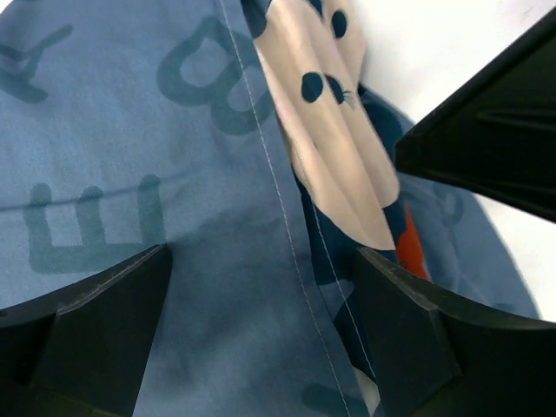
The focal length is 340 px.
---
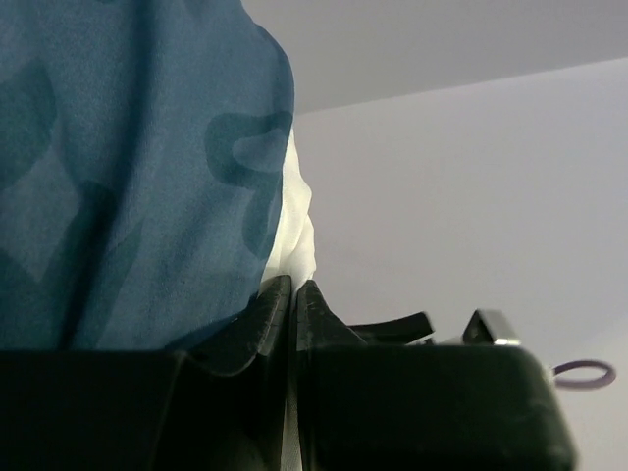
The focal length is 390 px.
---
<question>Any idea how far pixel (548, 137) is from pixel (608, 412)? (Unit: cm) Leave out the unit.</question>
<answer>43.9</answer>
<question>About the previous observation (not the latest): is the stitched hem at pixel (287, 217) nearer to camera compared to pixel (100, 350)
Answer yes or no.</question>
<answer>no</answer>
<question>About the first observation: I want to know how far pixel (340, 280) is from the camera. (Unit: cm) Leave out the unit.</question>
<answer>14.3</answer>
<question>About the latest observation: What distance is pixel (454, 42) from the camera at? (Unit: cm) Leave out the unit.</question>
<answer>54.9</answer>
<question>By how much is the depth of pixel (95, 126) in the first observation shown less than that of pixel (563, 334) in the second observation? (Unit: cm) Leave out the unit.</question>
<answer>45.8</answer>
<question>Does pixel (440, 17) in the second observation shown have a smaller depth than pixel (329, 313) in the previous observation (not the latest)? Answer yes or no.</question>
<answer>no</answer>
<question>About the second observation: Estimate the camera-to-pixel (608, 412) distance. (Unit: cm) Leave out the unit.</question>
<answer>57.8</answer>
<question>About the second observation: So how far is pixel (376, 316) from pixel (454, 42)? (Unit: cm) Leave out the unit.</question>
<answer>46.4</answer>
